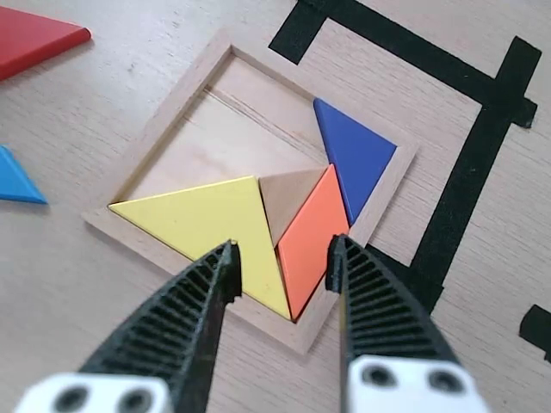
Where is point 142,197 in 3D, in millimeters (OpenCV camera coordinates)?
(-61, -2, 187)

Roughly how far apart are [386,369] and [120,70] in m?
0.188

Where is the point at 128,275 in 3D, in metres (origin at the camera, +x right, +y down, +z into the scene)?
(-0.065, 0.034, 0.180)

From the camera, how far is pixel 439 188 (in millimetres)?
205

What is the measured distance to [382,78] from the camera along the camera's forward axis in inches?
8.50

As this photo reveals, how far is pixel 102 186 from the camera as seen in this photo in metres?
0.186

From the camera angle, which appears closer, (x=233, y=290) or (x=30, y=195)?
(x=233, y=290)

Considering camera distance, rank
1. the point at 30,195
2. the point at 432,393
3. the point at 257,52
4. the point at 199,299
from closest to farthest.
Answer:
the point at 432,393 < the point at 199,299 < the point at 30,195 < the point at 257,52

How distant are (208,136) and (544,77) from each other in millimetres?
196

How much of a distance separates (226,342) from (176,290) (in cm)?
8.3

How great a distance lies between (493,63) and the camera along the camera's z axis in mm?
225

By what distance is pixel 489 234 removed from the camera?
0.202 m

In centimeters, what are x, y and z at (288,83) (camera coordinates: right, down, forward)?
(1.0, -6.2, 20.4)

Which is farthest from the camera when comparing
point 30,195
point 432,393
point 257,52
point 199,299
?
point 257,52

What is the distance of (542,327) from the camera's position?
0.194m

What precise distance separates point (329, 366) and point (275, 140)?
11.1 centimetres

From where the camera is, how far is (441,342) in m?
0.087

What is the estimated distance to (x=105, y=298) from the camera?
17.7 cm

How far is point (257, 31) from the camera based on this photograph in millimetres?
215

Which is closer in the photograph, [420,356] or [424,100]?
[420,356]

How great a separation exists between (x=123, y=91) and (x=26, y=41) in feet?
0.175

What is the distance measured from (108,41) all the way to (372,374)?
0.662 feet

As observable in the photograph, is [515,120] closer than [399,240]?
No
